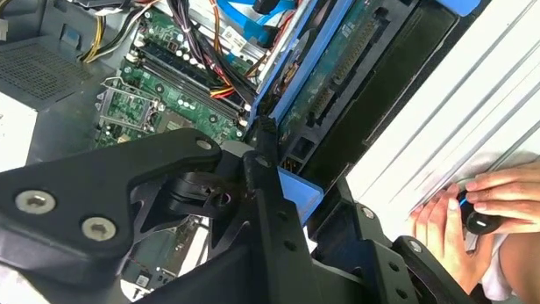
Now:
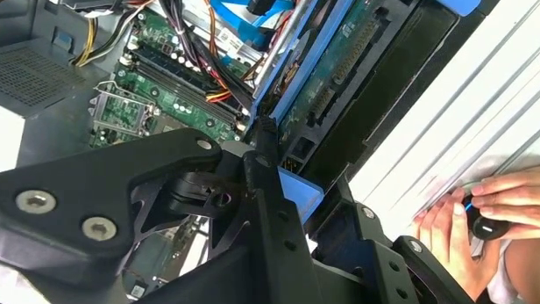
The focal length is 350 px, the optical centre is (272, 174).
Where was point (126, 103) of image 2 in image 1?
[132, 98]
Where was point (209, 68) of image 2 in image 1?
[213, 65]
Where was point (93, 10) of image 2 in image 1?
[103, 8]
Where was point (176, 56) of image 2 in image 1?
[181, 54]
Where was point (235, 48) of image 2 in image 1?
[238, 46]
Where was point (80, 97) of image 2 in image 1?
[87, 92]
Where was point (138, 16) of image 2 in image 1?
[145, 14]
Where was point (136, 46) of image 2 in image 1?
[142, 43]
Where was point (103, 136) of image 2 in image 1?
[108, 131]
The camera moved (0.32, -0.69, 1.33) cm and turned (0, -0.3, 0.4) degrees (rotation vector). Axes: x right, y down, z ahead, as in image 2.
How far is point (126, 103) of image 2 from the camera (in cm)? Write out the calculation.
In image 1: (132, 98)
Lens distortion: small
Corrected for the turn = (132, 98) rotated by (0, 0.3, -0.4) degrees = (134, 99)
Shift in x = 134 - 126 = 8 px, too small to triangulate
Depth ≈ 42.9 cm
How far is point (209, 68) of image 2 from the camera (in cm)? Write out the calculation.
In image 1: (213, 65)
Lens distortion: small
Corrected for the turn = (213, 65) rotated by (0, 0.3, -0.4) degrees = (214, 66)
Shift in x = 214 - 209 = 5 px, too small to triangulate
Depth ≈ 34.7 cm
